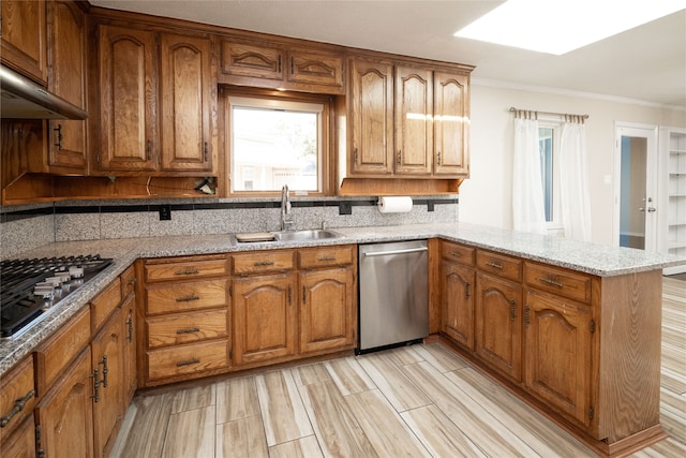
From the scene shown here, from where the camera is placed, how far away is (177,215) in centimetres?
277

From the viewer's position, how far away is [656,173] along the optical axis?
500cm

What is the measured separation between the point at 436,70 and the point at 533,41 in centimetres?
76

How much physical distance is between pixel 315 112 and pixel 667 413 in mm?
3074

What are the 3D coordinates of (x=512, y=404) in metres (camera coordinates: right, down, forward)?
(0.98, 1.02, 2.14)

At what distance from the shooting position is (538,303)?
79.0 inches

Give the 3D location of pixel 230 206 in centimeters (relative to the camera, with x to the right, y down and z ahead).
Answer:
(-88, -18, 291)

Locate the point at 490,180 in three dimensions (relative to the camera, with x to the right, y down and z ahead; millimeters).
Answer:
(1566, -513, 3939)

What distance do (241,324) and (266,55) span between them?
1.91 metres

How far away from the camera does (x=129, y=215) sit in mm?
2668

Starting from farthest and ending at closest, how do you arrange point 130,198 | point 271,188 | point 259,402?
point 271,188
point 130,198
point 259,402

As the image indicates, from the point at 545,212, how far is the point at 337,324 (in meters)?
2.88

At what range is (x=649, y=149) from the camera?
4969 mm

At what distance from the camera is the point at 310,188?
3.24m

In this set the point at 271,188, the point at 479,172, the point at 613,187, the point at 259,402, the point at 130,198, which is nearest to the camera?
the point at 259,402

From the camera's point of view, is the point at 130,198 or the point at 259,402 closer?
the point at 259,402

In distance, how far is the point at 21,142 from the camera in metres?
1.89

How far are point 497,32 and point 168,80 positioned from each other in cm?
237

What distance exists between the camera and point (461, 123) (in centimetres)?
339

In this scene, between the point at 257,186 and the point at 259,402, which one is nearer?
the point at 259,402

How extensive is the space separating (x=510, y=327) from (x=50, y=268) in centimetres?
242

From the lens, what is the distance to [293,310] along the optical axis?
2.56 metres
